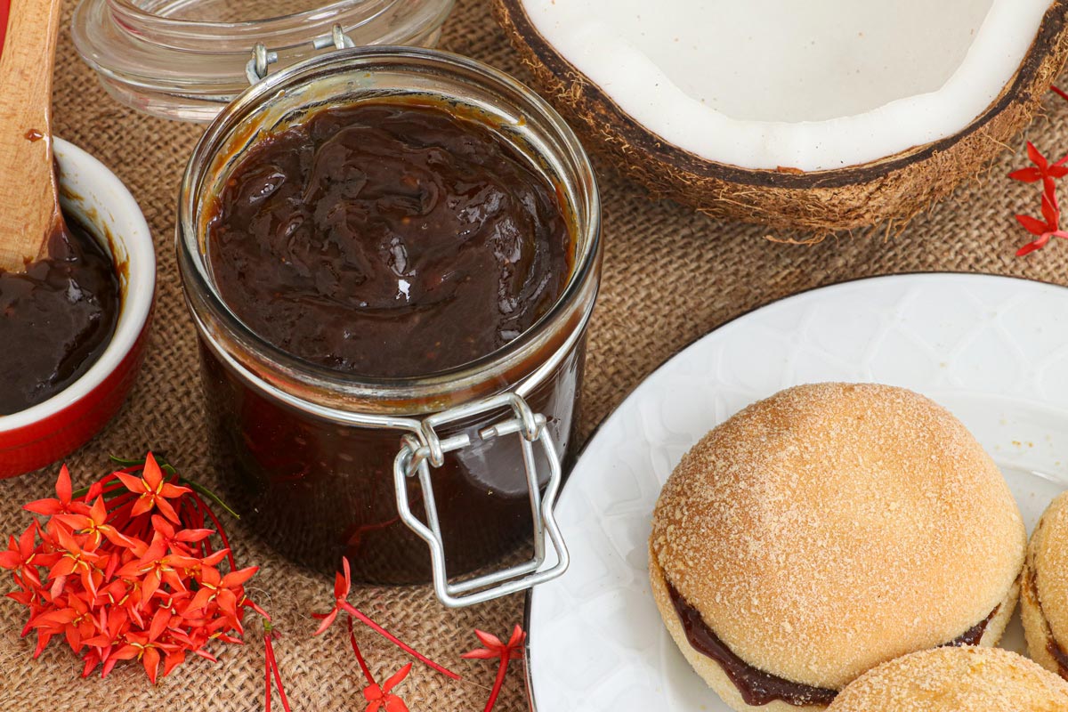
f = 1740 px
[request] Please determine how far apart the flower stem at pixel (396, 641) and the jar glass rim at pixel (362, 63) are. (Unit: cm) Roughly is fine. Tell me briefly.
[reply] About 15 cm, straight-line.
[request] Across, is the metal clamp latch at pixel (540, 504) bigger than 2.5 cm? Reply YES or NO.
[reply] YES
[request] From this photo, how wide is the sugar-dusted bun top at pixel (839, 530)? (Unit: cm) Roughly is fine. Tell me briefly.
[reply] It's about 9 cm across.
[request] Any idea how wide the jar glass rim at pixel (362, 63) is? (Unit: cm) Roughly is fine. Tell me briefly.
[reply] Somewhere near 10 cm.
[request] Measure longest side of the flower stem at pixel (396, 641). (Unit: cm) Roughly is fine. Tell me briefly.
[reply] About 4 cm.
